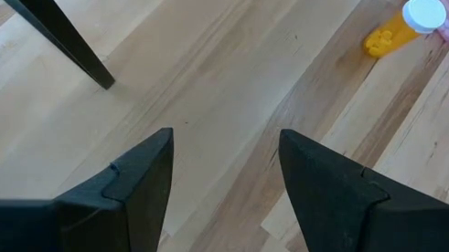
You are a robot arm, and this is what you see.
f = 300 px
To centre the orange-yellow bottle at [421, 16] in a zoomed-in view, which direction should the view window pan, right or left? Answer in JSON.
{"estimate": "right"}
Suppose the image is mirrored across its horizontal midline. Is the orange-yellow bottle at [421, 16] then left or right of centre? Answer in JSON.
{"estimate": "right"}
